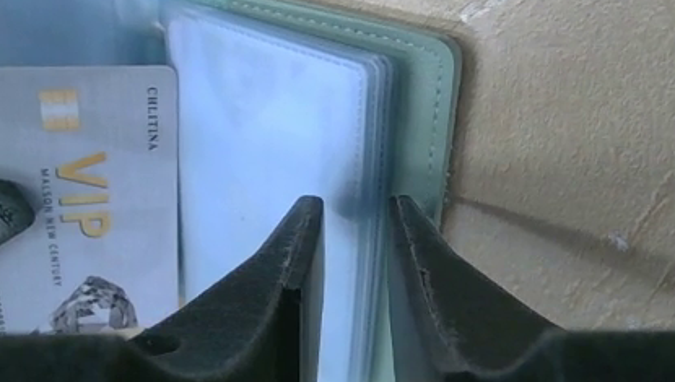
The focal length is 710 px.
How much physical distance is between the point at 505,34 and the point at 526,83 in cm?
1.0

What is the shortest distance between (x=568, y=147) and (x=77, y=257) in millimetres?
131

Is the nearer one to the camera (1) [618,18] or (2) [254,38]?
(1) [618,18]

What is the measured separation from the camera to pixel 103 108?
0.174 meters

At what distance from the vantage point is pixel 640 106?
126 mm

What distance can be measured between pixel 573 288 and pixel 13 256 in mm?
140

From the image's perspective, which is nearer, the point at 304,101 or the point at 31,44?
the point at 304,101

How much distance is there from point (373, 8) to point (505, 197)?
4.9 cm

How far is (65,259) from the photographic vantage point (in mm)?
193

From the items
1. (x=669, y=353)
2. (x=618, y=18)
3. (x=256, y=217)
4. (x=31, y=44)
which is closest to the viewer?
(x=669, y=353)

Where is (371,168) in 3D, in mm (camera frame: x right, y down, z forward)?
(7, -5, 152)

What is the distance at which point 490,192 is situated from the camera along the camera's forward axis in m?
0.151

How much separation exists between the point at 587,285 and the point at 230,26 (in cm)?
9.5

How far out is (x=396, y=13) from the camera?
14.4 cm

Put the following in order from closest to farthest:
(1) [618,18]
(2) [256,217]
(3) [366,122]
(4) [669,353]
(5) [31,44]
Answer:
1. (4) [669,353]
2. (1) [618,18]
3. (3) [366,122]
4. (2) [256,217]
5. (5) [31,44]

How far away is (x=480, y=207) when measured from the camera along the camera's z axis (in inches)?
6.07

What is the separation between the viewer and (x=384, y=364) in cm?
18.5

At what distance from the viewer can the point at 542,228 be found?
0.148 metres

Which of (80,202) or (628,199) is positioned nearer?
(628,199)

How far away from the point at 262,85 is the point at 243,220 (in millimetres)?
39

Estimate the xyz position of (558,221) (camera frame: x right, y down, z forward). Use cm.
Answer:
(4.6, 0.6, 14.5)

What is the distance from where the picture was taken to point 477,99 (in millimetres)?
143

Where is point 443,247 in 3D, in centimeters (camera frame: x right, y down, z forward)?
(1.7, 0.9, 11.1)
